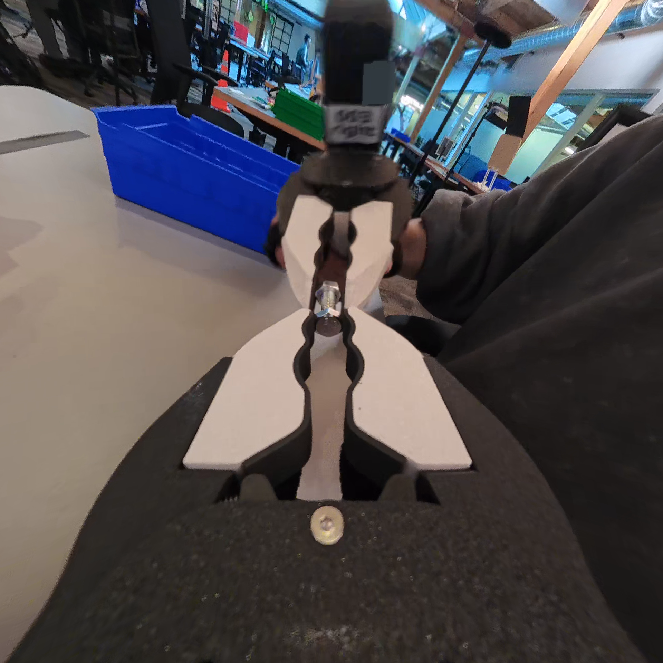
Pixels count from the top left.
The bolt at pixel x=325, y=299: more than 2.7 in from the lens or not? Yes
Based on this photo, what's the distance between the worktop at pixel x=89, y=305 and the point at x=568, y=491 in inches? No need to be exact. Roughly 18 in
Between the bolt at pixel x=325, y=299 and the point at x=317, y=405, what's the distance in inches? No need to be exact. Roughly 7 in
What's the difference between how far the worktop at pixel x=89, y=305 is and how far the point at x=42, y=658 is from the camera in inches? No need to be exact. Roughly 9 in
